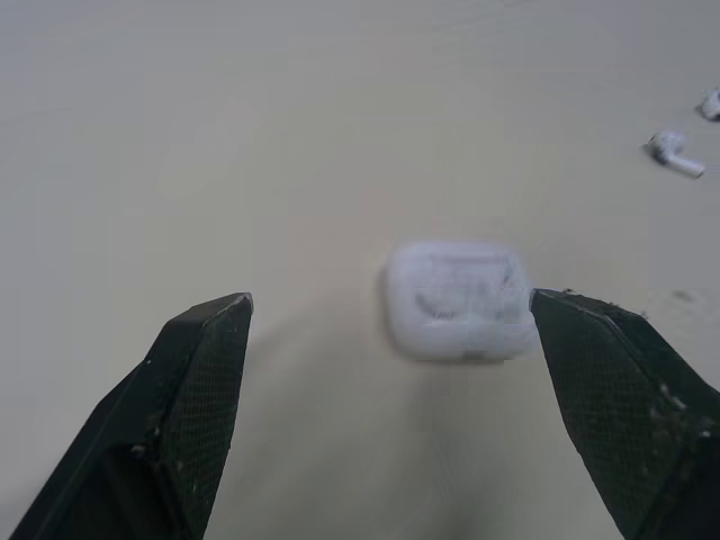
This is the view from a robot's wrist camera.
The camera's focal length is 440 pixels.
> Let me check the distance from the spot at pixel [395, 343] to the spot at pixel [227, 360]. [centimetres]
7.8 cm
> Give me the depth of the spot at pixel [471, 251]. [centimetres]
17.6 cm
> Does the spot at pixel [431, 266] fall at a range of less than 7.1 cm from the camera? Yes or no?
No
